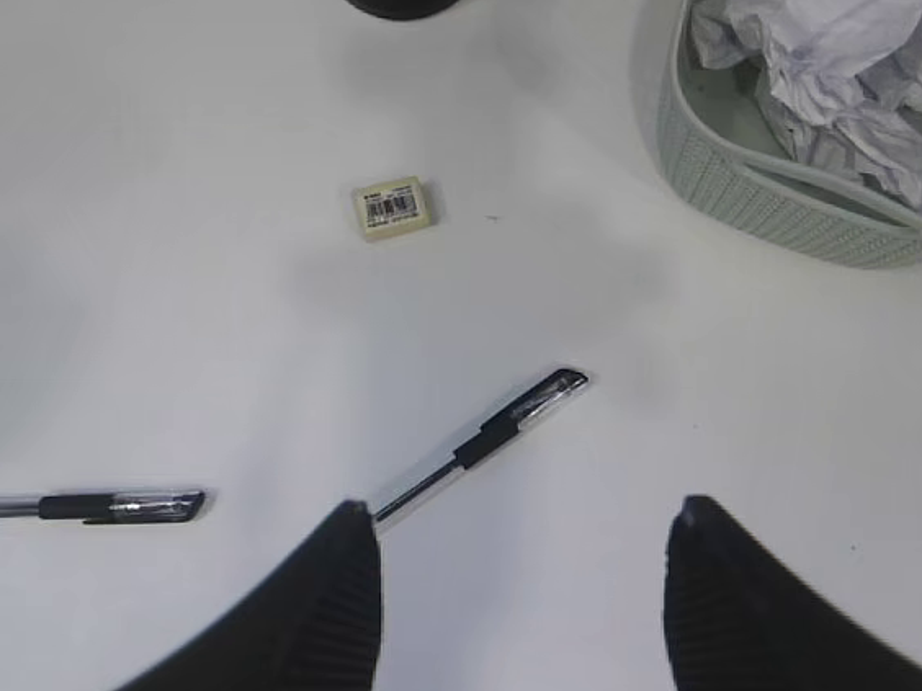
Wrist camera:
Operator: In which lateral direction, left or right, does the pen near (169, 505) sit relative to the gripper?
Robot: Left
Operator: What's the planar correction from the current tool axis to the basket near (725, 162)?
Robot: 8.1cm right, 1.4cm up
Operator: Does the TCP fall short of the basket near (725, 162) after 35cm along its heading? Answer yes or no.
Robot: No
Operator: Is the eraser near (389, 208) located at the right of the gripper, in this picture? Answer yes or no.
Robot: No
Operator: Along the gripper's pointing direction, would the pen near (169, 505) lie beyond a 8.1cm advance? Answer yes or no.
Robot: Yes
